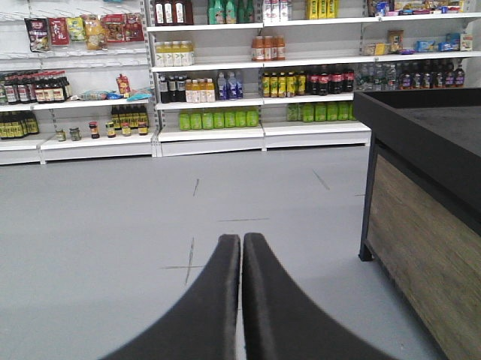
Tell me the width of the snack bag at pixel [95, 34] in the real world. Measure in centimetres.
15.5 cm
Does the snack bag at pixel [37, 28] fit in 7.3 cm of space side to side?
No
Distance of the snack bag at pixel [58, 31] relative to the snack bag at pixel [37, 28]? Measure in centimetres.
15.8 cm
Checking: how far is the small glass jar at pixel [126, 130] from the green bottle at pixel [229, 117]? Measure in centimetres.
86.8 cm
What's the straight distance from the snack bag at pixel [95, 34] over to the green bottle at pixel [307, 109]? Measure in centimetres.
185.4 cm
